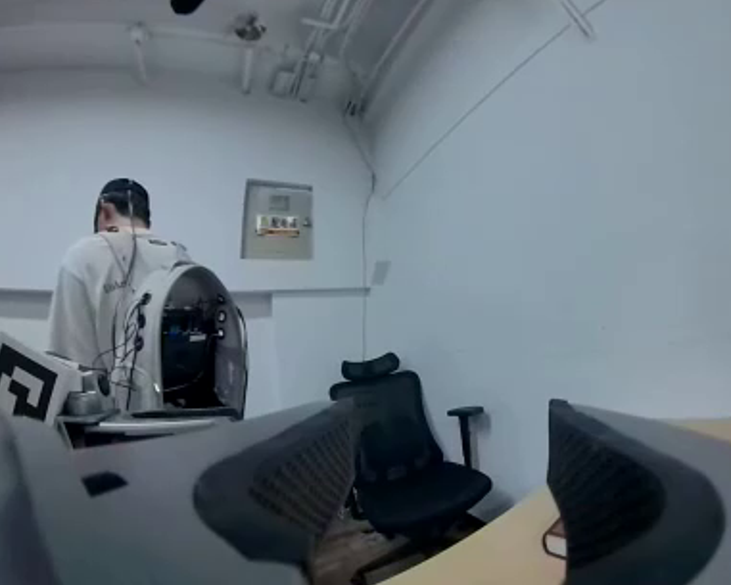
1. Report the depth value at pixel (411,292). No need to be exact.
1.7 meters
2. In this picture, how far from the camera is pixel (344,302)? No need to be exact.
2.0 meters
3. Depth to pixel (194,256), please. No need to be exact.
1.7 meters
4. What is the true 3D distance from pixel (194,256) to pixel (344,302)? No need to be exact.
1.0 meters
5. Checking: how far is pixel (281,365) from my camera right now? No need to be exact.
1.8 meters
